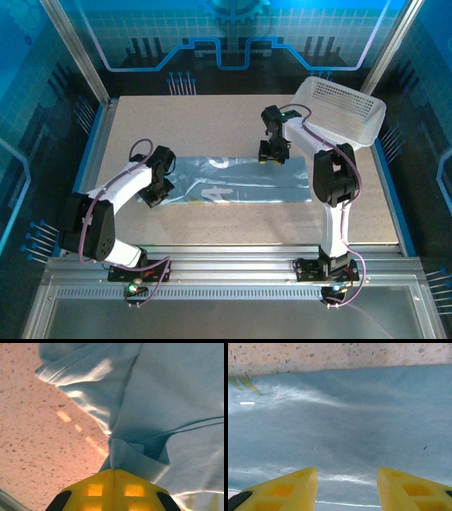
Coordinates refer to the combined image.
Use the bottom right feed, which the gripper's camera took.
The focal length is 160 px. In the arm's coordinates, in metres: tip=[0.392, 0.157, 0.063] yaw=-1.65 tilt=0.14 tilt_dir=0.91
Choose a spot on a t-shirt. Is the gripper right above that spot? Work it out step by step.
T-shirt: at (348, 423)
Spot straight below the gripper: (353, 434)
Gap right in the picture ≈ -0.005 m
Gap up in the picture ≈ 0.011 m
Picture right, in the arm's axes = (cos(yaw), sin(yaw)) = (cos(-1.65), sin(-1.65)) = (-0.079, -0.997)
Picture up, in the arm's axes = (-sin(yaw), cos(yaw)) = (0.997, -0.079)
Move = gap right × picture right + gap up × picture up = -0.005 × (-0.079, -0.997) + 0.011 × (0.997, -0.079) = (0.011, 0.004) m
New position = tip + move = (0.392, 0.157) + (0.011, 0.004) = (0.403, 0.161) m
Length of the move = √(0.011² + 0.004²) = 0.012 m
Lined up (within 0.02 m)? 0.012 < 0.02, so yes
